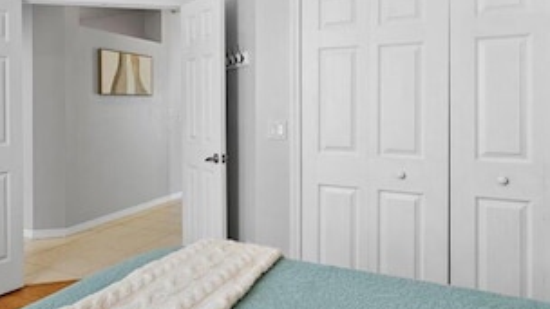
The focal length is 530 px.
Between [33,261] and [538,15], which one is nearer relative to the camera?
[538,15]

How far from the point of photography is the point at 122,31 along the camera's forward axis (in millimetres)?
6237

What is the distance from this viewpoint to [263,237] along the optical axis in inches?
131

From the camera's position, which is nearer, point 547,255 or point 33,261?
point 547,255

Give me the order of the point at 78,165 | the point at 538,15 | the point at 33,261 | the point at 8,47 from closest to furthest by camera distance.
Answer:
the point at 538,15 → the point at 8,47 → the point at 33,261 → the point at 78,165

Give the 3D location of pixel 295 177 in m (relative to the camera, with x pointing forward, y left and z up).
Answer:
(3.14, -0.10, -0.13)

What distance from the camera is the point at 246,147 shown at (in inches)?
142

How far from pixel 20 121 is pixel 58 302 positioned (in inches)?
87.6

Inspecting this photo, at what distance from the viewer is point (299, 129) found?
3104mm

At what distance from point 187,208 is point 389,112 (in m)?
1.62

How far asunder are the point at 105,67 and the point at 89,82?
29 centimetres

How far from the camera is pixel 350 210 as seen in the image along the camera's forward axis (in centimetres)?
304

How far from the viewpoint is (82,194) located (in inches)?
198

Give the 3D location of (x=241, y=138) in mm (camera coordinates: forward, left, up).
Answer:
(3649, 246, 116)

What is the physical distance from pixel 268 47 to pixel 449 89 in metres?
1.02

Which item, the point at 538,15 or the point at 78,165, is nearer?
the point at 538,15

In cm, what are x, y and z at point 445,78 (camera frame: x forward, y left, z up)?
(279, -82, 38)

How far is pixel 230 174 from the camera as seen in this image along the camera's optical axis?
375 cm

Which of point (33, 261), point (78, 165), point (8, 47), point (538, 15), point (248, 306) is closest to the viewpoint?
point (248, 306)

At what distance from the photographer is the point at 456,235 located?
2.85 meters

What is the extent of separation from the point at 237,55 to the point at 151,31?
346cm

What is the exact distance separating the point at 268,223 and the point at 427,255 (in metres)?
0.90

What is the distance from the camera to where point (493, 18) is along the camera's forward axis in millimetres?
2679
